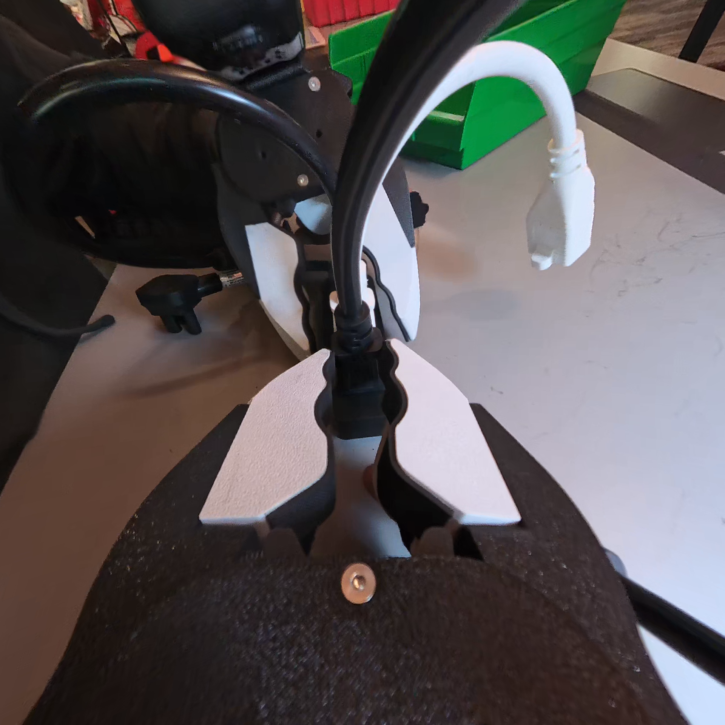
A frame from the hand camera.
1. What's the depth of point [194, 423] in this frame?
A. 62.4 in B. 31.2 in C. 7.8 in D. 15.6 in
C. 7.8 in
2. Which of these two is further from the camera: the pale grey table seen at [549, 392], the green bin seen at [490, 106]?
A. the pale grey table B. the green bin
B. the green bin
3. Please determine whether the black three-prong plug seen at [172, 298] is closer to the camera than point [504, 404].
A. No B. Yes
A. No
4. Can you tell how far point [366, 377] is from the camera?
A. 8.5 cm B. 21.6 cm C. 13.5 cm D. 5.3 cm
C. 13.5 cm
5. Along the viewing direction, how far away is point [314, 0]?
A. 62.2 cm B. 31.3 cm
A. 62.2 cm
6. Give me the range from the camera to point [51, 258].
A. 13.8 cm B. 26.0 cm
B. 26.0 cm
